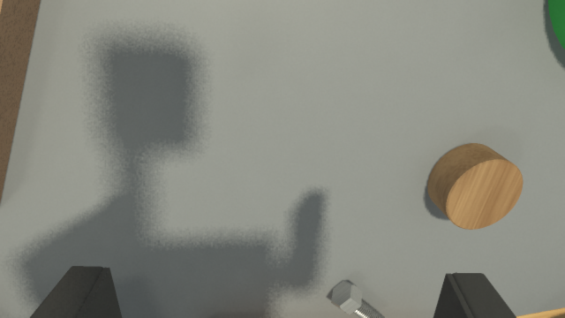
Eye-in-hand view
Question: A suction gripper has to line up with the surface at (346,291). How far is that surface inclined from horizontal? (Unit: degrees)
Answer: 89 degrees

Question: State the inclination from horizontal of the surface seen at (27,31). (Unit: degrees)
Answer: 90 degrees

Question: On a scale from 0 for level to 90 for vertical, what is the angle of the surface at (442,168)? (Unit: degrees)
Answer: 90 degrees

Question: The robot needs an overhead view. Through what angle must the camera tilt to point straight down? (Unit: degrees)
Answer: 29 degrees

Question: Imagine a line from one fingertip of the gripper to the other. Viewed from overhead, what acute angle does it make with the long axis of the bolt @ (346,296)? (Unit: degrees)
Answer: 47 degrees

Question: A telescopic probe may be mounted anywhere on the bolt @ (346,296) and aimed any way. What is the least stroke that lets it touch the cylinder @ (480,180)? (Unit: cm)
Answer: 6.6 cm

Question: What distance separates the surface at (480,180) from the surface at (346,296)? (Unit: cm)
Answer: 9.8 cm

